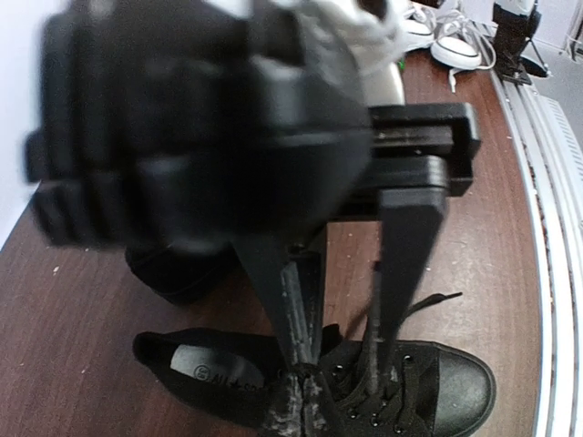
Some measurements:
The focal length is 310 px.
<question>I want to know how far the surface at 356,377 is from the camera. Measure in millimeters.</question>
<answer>Approximately 175 mm.</answer>
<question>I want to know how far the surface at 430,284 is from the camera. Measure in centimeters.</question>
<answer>It's about 25.1 cm away.</answer>
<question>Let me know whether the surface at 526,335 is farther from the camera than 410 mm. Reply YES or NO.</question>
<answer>NO</answer>
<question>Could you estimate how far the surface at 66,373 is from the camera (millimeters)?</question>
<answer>Roughly 228 mm from the viewpoint.</answer>
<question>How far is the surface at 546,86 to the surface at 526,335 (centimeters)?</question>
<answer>Somewhere around 49.1 cm.</answer>
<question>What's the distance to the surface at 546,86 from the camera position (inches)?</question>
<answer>Roughly 16.0 in.</answer>
